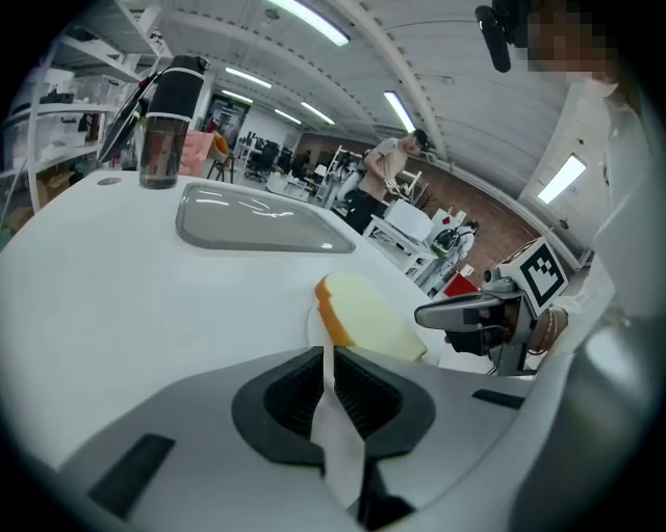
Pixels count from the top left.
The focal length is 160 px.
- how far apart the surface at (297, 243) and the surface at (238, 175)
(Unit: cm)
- 458.7 cm
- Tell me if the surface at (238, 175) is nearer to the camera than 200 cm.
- no
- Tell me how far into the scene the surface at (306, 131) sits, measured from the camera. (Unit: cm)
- 505.2 cm
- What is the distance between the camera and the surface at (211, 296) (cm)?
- 12.5 cm
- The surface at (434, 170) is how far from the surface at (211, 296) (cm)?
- 456.3 cm
